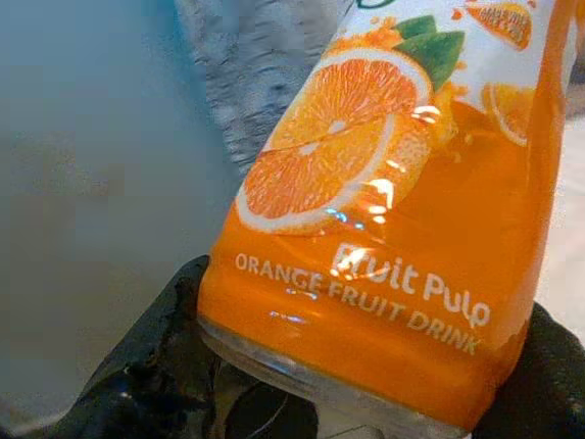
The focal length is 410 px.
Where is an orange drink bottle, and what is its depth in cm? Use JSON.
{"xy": [369, 285], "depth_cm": 5.7}
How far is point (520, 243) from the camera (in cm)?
6.2
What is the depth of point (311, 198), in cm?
6.4
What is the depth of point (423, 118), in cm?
6.3
